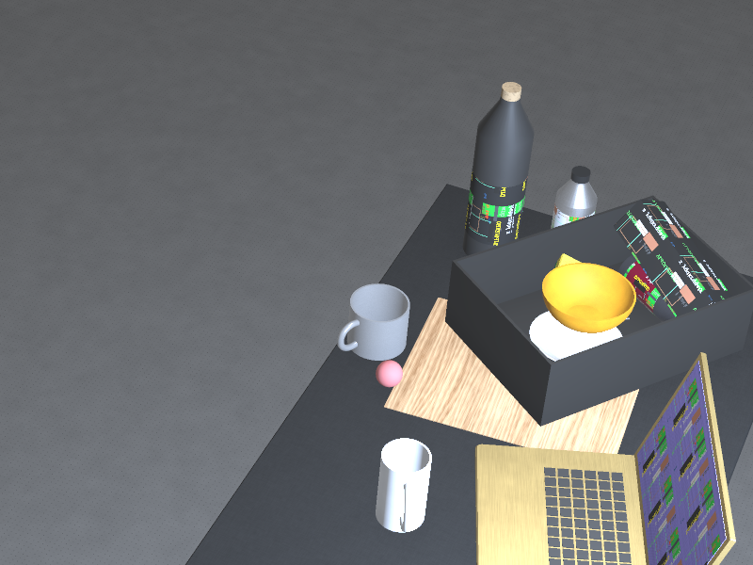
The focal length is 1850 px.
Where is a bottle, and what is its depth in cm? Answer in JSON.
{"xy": [499, 173], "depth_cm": 285.3}
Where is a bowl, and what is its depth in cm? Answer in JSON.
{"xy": [587, 297], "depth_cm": 279.2}
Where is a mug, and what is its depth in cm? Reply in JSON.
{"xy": [376, 322], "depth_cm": 272.3}
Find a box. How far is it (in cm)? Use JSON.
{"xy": [669, 257], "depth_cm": 278.6}
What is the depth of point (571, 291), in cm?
279.1
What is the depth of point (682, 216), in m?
4.59
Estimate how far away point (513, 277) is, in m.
2.87
